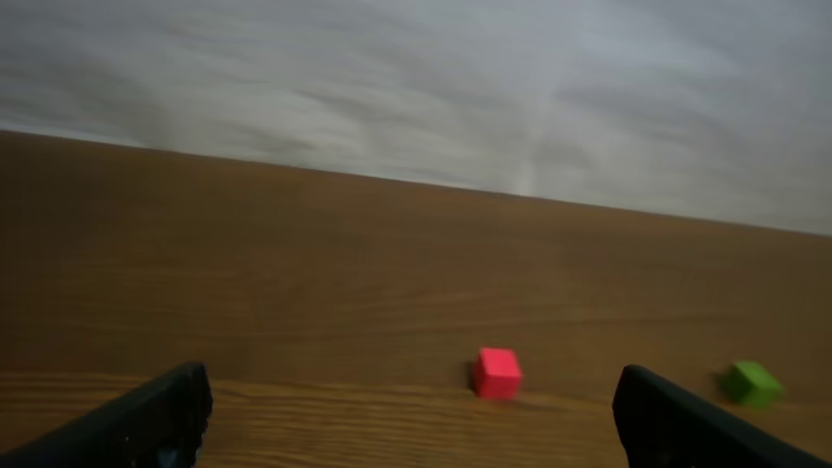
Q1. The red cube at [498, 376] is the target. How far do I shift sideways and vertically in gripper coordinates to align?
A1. The in-plane displacement from the gripper axis to the red cube at [498, 376] amounts to 6.1 centimeters to the right and 15.2 centimeters down.

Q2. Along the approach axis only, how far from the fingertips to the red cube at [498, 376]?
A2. For the fingertips to be even with the red cube at [498, 376], the arm must advance 15.8 centimeters.

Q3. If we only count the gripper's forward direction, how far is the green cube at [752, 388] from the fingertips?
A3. For the fingertips to be even with the green cube at [752, 388], the arm must advance 19.0 centimeters.

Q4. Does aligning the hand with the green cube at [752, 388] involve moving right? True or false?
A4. true

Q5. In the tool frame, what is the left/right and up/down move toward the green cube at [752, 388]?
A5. Aligning the claw with the green cube at [752, 388] in the gripper's own frame takes 27.9 centimeters to the right and 19.2 centimeters down.

